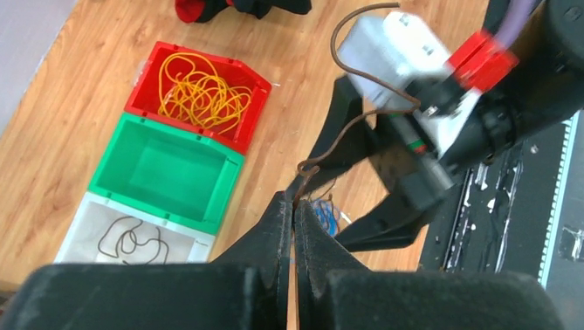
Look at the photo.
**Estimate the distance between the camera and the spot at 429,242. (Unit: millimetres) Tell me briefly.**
The spot at 429,242 sits about 546 mm away.

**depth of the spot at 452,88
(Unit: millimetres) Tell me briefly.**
Somewhere near 171 mm.

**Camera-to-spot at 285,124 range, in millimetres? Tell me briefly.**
I'd say 597 mm.

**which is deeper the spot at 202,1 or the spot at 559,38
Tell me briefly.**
The spot at 202,1, by depth.

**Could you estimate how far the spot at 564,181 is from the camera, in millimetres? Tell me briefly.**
I'd estimate 537 mm.

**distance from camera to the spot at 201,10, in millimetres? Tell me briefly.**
The camera is 619 mm from the spot at 201,10.

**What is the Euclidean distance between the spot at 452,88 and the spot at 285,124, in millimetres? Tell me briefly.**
435 mm

